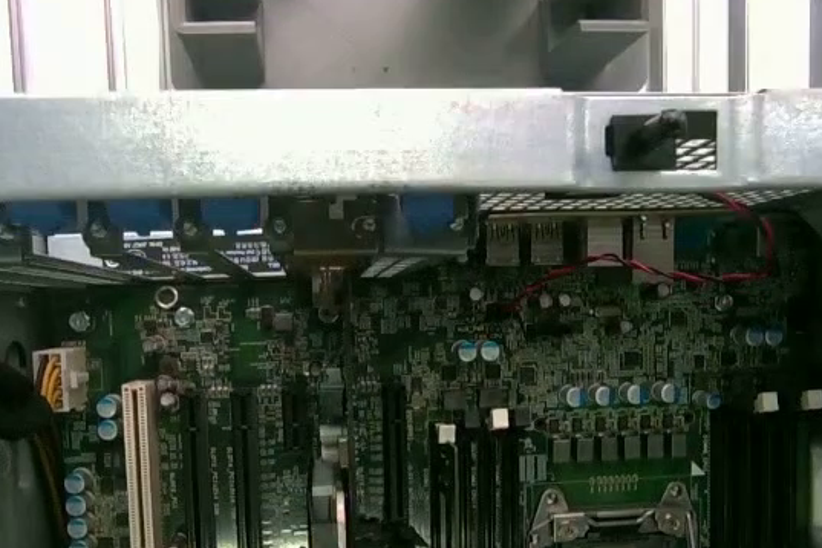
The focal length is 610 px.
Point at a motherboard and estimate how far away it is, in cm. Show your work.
Pixel: (493, 421)
Edge pixels: (60, 420), (710, 430)
Apparent size = √((710 - 60)² + (430 - 420)²) = 650 px
Actual size ≈ 27.6 cm
Depth = focal length × actual size / apparent size = 610 × 27.6 / 650 = 25.9 cm
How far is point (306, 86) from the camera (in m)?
0.260
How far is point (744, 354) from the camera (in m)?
0.260
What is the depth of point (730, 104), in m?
0.102
